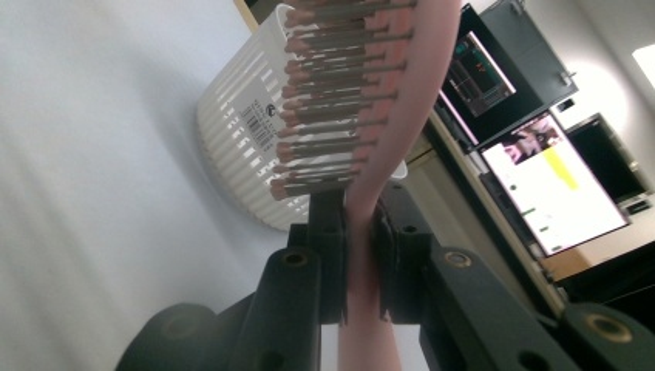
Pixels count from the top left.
1. What depth would a depth sensor at the camera report for the spot at pixel x=635, y=297 (cm)? Return JSON.
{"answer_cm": 95.7}
2. Range to the spot at pixel x=638, y=141 (cm)? Return JSON.
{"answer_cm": 327.9}
3. At what distance from the camera does the spot at pixel x=209, y=119 appear (cm)? Return JSON.
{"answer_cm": 24.5}
